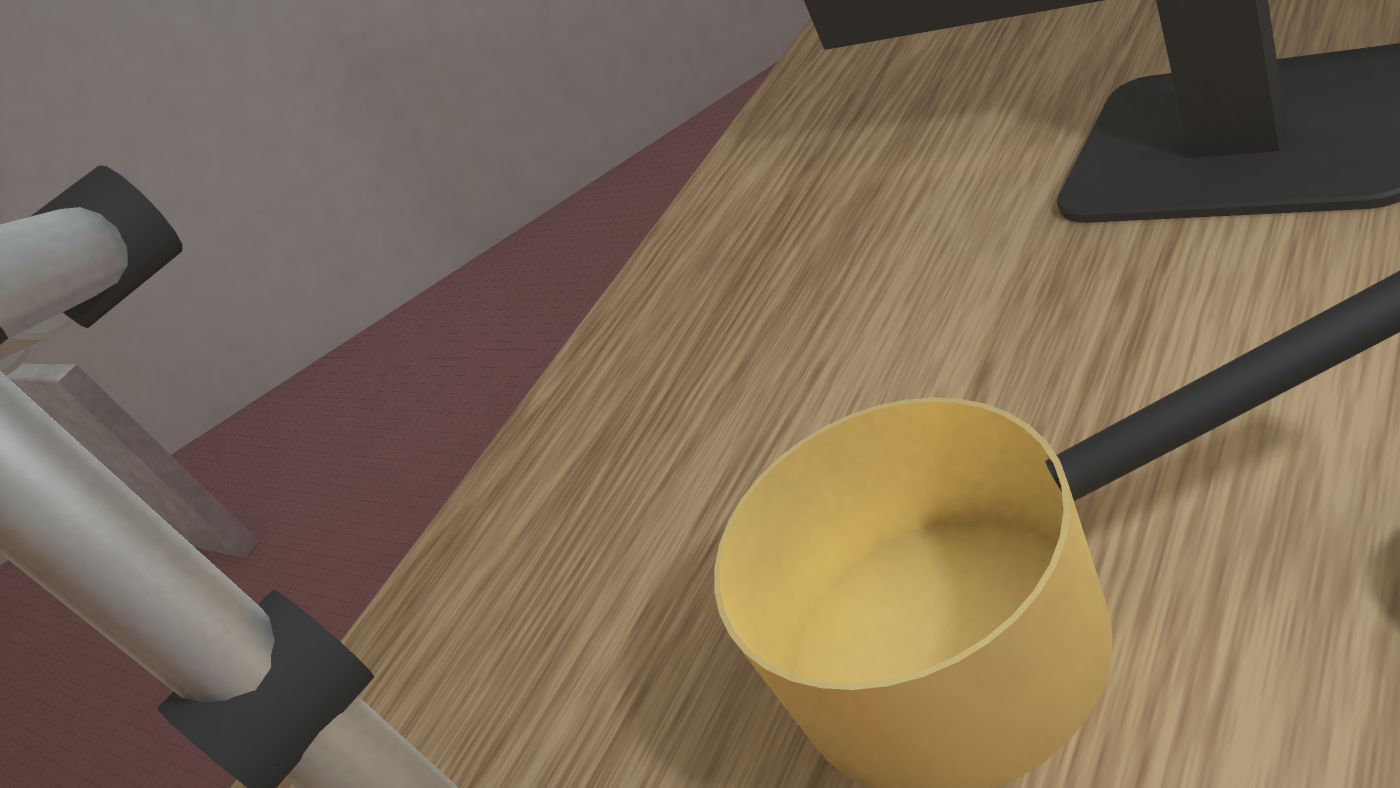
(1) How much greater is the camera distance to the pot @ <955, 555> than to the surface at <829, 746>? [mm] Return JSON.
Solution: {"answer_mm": 86}
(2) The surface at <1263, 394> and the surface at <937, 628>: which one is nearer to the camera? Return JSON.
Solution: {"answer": "surface at <1263, 394>"}
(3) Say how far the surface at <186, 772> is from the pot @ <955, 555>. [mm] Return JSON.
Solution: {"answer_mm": 2104}
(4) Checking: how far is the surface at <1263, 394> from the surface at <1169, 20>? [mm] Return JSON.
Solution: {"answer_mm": 327}
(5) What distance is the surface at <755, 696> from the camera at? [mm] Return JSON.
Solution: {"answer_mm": 593}
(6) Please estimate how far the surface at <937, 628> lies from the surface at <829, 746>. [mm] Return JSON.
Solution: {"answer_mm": 94}
